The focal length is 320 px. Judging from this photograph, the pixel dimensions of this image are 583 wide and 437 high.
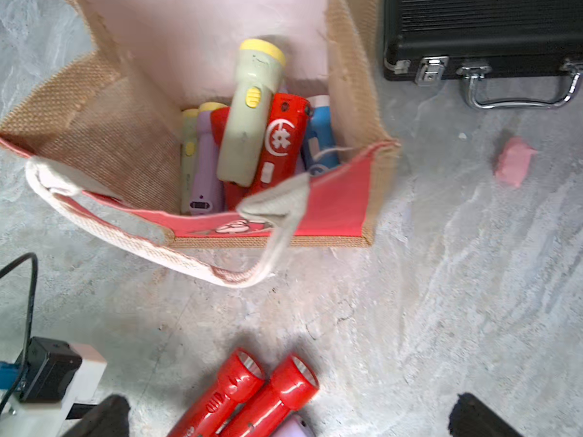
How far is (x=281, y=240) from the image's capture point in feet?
0.606

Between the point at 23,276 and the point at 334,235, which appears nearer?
the point at 334,235

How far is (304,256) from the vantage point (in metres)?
0.382

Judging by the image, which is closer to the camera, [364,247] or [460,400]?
[460,400]

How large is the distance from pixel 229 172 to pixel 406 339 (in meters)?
0.246

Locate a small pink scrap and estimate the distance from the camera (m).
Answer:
(514, 163), 0.355 m

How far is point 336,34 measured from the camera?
183 millimetres

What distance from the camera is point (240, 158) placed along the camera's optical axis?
30.0cm

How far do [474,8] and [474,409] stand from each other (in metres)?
0.407

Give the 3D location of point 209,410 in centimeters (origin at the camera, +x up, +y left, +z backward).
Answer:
(-18.1, 8.3, -32.1)

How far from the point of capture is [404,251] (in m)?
0.369

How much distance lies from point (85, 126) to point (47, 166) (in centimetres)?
6.6

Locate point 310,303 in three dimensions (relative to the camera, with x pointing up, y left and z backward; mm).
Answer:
(-90, -22, -369)

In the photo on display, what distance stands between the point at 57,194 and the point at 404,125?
363 millimetres

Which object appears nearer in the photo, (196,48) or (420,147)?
(196,48)

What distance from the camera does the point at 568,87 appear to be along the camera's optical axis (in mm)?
389

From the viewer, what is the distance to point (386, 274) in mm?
366

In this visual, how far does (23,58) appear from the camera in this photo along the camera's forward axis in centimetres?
51.7
